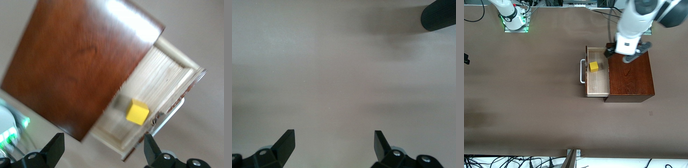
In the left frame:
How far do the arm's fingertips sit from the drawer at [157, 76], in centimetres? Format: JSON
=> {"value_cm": 27.3}
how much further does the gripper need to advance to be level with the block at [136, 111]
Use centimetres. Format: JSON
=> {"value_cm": 19.4}
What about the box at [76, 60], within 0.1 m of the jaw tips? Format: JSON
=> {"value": false}
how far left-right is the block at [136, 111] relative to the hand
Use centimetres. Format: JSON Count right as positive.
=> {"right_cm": 7.3}
